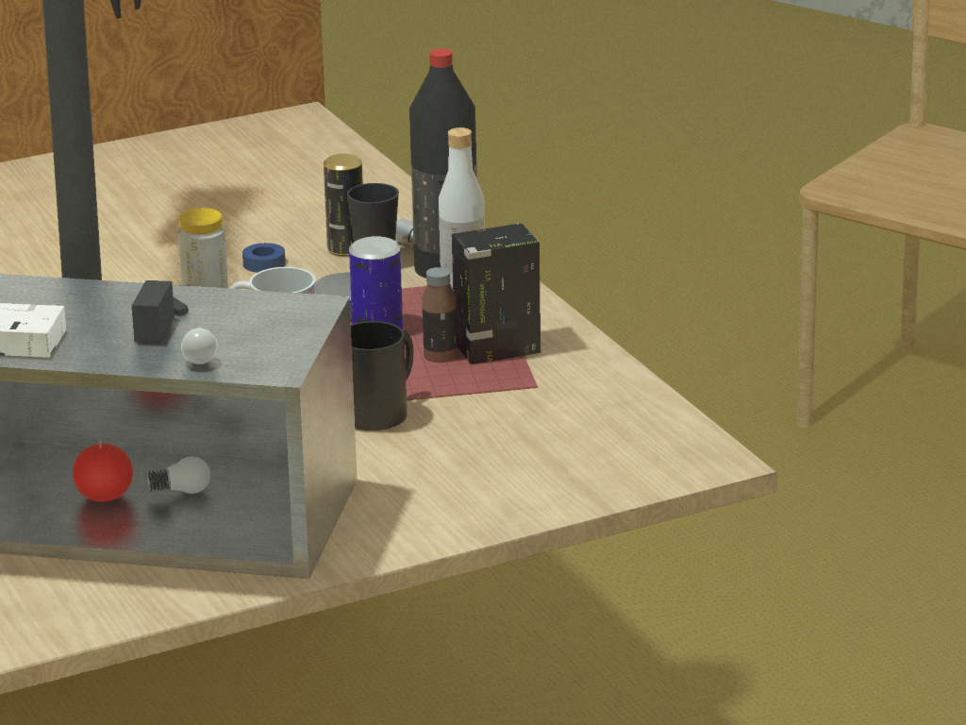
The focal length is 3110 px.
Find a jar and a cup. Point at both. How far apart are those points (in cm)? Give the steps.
Jar: at (203, 248), depth ≈ 401.8 cm
Cup: at (374, 210), depth ≈ 416.7 cm
Difference across the image ≈ 22.3 cm
Depth difference = 416.7 - 401.8 = 14.9 cm
Distance = √(difference across the image² + depth difference²) = √(22.3² + 14.9²) = 26.8 cm
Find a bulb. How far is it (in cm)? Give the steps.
Location: (180, 477)
Edge pixels: (144, 475), (209, 475)
Size in pixels = 209 - 144 = 65 px
Physical size ≈ 7.5 cm
Distance from the camera = focal length × physical size / size in pixels = 3110 × 7.5 / 65 = 358.8 cm
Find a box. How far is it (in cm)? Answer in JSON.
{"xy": [153, 311], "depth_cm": 346.6}
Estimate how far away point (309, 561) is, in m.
3.476
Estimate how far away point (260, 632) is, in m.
5.043
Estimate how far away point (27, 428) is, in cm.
374.3
